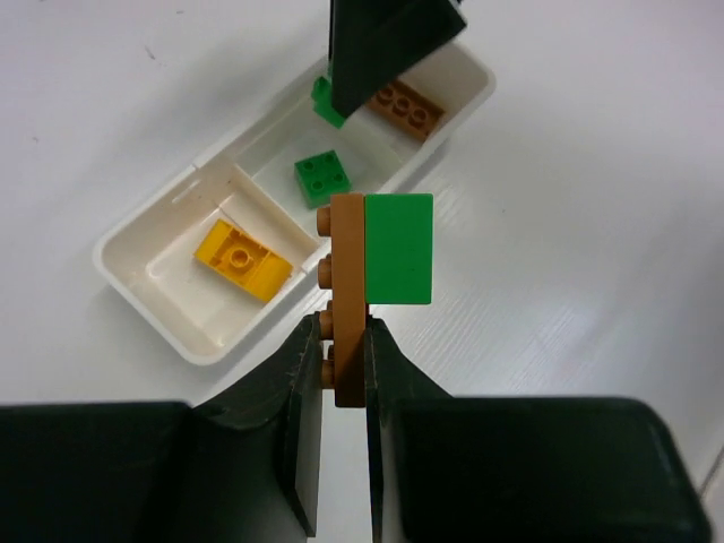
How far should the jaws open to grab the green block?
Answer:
0.7 in
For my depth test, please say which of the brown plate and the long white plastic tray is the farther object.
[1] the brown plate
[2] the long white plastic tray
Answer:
2
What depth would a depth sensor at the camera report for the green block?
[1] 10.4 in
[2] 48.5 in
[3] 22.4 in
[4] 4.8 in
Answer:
4
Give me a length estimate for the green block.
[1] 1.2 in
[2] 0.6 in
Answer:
1
